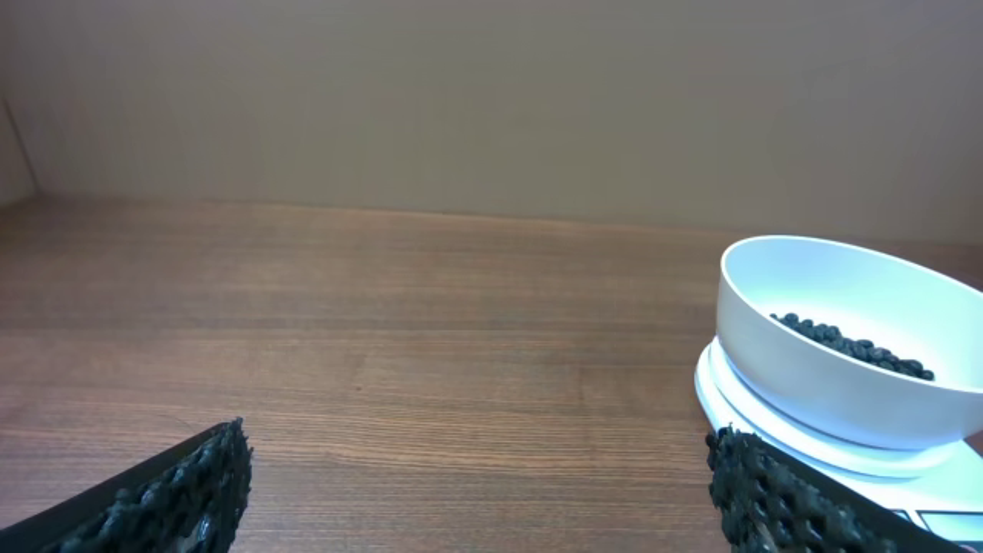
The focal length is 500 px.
> In the photo, does the scale @ (919, 483) appear to the left of the hand? (yes/no)
No.
> on the wrist cam picture how far up or down is the scale @ (919, 483) from where the fingers aim
15.2 cm down.
> Where does the white bowl @ (848, 286) sit, left or right, with respect to the gripper?
Right.
> What is the forward (approach-axis) distance from the jaw tips to the white bowl @ (848, 286)?
25.3 cm.
